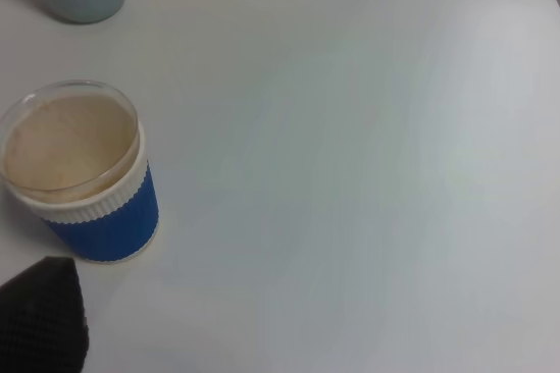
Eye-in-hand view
- If this photo were mirrored horizontally, on which side of the blue-banded cup would the gripper appear, right or left? Return JSON.
- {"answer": "left"}
- If a rail moved the gripper sideways until it reached the blue-banded cup, would it carry the gripper left or right in the camera image? Return JSON.
- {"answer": "left"}
